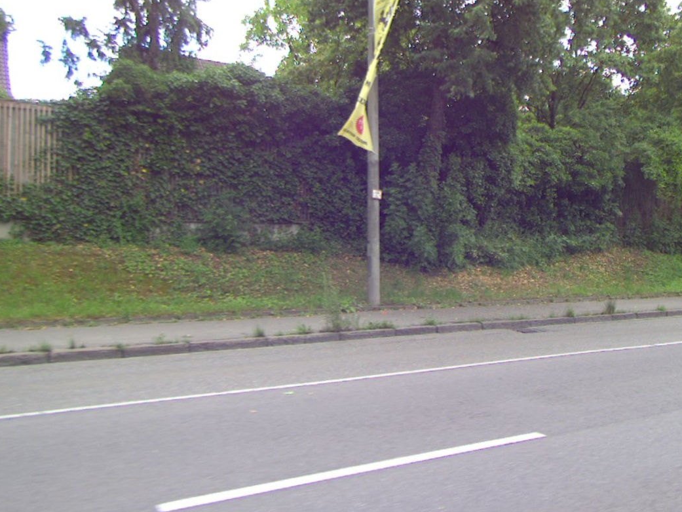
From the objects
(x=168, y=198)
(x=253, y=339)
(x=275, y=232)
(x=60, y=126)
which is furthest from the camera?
(x=275, y=232)

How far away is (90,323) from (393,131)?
30.3 ft

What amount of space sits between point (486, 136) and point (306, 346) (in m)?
11.0

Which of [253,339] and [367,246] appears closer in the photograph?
[253,339]

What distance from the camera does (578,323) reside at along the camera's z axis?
13.0 meters

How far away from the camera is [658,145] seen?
2227 centimetres

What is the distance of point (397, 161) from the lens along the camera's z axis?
18567mm

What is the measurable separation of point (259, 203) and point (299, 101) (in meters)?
2.70

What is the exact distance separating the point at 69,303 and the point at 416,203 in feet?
29.0

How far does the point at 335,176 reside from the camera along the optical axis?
17.5 m

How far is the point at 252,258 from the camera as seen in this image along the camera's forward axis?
1565 centimetres

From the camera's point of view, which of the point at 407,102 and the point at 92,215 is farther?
the point at 407,102

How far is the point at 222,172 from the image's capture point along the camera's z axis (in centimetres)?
1612

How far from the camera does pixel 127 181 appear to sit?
1505 cm

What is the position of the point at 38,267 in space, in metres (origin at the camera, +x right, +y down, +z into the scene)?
(-5.91, 0.22, 12.85)

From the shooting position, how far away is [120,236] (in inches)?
589

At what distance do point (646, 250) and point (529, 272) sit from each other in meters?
7.00

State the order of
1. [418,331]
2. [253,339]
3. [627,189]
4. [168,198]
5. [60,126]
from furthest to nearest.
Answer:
[627,189] → [168,198] → [60,126] → [418,331] → [253,339]

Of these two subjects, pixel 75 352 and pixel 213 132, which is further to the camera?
pixel 213 132

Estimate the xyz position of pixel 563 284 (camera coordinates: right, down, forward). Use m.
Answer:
(6.32, 0.79, 18.08)

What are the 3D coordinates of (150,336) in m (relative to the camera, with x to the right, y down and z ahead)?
(-2.82, 1.14, 9.71)

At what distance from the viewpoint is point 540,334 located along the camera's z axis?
1102cm

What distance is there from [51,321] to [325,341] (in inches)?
184
